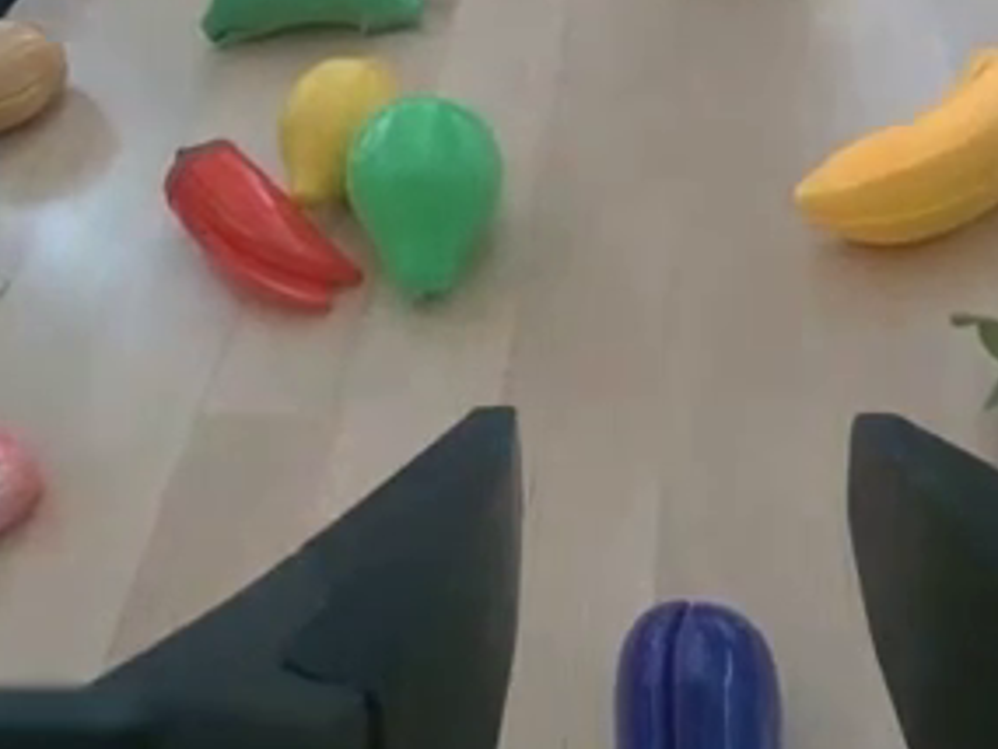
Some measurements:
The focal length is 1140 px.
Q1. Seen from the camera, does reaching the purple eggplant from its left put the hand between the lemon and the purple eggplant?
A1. yes

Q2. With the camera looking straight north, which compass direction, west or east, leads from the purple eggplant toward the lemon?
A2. west

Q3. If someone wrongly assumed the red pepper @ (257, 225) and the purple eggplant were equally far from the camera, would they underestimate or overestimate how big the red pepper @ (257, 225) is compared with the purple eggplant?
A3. underestimate

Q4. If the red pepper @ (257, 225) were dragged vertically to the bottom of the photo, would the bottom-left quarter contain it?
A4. yes

